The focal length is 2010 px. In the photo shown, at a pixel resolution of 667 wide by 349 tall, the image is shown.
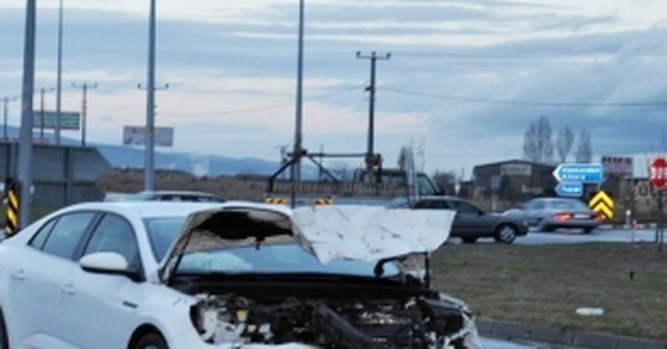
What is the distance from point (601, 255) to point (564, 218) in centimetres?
2366

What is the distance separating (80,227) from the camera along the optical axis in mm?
14350

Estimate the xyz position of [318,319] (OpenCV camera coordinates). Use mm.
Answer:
(-90, 876, 12061)

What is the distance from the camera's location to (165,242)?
522 inches

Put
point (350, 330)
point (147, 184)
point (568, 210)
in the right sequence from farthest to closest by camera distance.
1. point (568, 210)
2. point (147, 184)
3. point (350, 330)

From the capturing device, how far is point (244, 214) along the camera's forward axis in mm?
13244

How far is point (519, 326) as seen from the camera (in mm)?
22208

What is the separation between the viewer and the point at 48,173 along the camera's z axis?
49.7 metres

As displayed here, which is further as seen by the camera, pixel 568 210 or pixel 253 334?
pixel 568 210

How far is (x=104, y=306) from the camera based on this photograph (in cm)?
1329

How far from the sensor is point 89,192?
51.0m

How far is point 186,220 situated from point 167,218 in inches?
26.9

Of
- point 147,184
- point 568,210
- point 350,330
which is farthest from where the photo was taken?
point 568,210

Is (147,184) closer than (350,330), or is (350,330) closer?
(350,330)

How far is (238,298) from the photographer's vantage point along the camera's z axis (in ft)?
40.0

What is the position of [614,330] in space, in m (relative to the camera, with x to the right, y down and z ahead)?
(2.95, 1.65, 21.23)

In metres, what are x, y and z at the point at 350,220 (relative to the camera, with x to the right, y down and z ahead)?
(0.11, 0.30, 13.12)

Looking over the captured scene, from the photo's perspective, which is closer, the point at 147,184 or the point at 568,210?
the point at 147,184

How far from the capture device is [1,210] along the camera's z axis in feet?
202

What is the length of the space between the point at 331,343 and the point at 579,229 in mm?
58316

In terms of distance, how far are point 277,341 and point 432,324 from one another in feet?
3.34

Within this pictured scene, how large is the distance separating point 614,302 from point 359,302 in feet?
45.7

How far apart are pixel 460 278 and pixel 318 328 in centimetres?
2025
